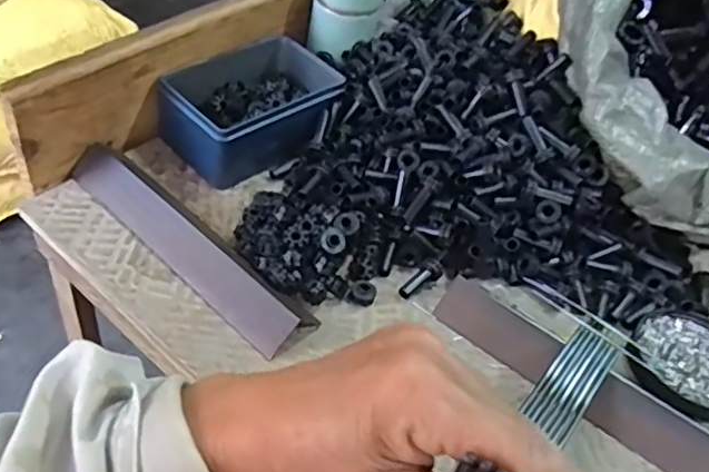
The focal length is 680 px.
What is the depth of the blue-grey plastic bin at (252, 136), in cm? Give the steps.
Edges: (167, 144), (334, 67)
True size ≈ 16.5 cm
Size in the image = √((334 − 167)² + (144 − 67)²) = 184 px
Depth = focal length × true size ÷ size in the image = 680 × 16.5 ÷ 184 = 61.0 cm
